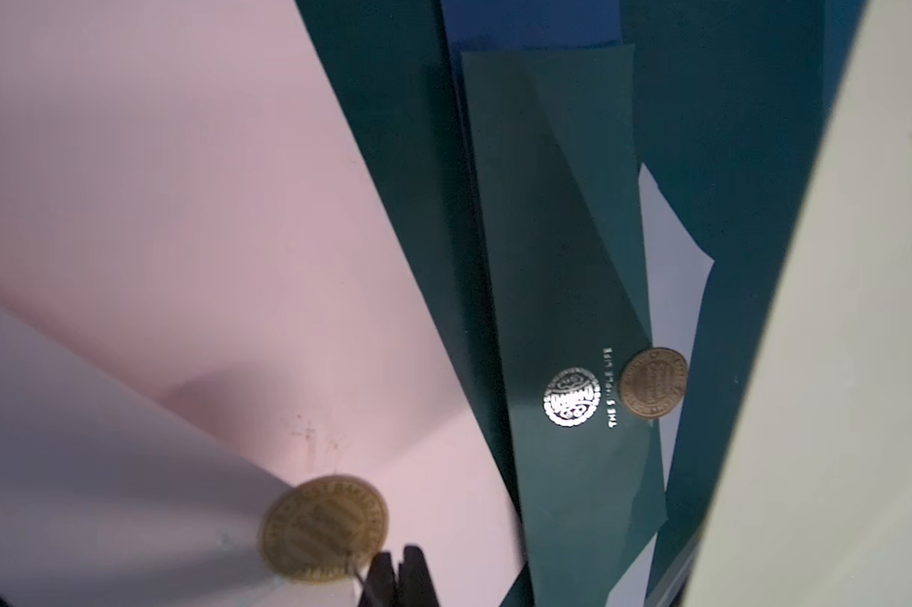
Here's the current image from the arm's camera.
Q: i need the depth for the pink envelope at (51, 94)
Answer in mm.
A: 89
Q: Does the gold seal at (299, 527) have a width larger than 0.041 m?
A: no
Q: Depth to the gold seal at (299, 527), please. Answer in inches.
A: 4.3
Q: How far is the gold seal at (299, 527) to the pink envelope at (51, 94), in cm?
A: 9.3
